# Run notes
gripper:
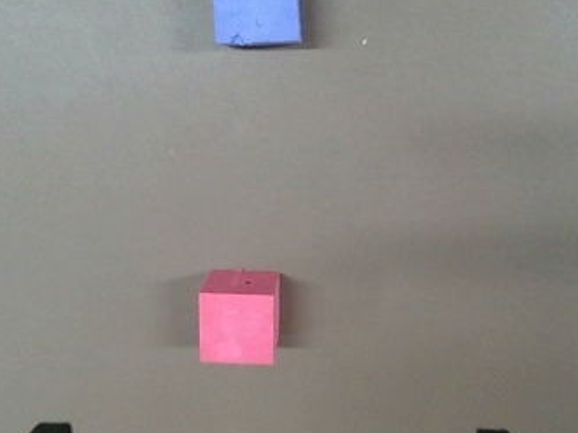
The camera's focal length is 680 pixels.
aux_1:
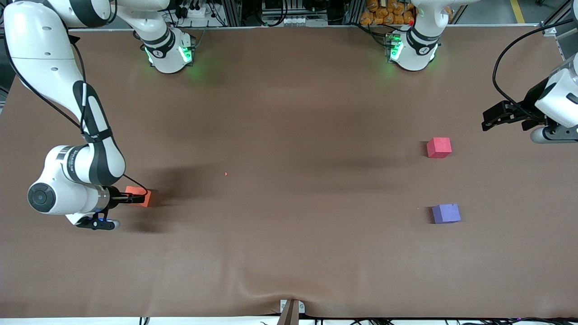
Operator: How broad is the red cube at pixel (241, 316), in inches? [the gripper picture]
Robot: 2.6
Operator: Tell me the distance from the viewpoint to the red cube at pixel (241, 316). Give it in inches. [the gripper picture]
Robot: 21.2
